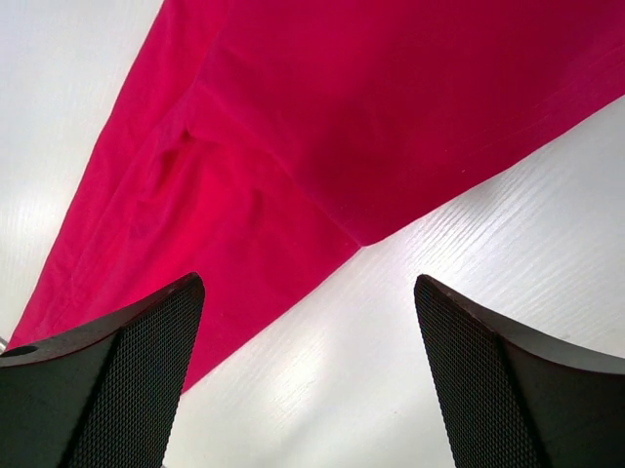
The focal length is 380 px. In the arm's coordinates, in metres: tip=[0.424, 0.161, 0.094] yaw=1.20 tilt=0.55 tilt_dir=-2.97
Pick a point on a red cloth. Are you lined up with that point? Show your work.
Red cloth: at (280, 132)
Spot straight below the gripper: (343, 224)
Offset right in the image ≈ -0.037 m
Offset up in the image ≈ 0.046 m
Image right, in the arm's axes = (cos(yaw), sin(yaw)) = (cos(1.20), sin(1.20)) = (0.362, 0.932)
Image up, in the arm's axes = (-sin(yaw), cos(yaw)) = (-0.932, 0.362)
Move = offset right × image right + offset up × image up = -0.037 × (0.362, 0.932) + 0.046 × (-0.932, 0.362) = (-0.056, -0.018) m
New position = tip + move = (0.424, 0.161) + (-0.056, -0.018) = (0.368, 0.143) m
Distance to move = √((-0.056)² + (-0.018)²) = 0.059 m
Lined up (within 0.02 m)? 0.059 ≥ 0.02, so no
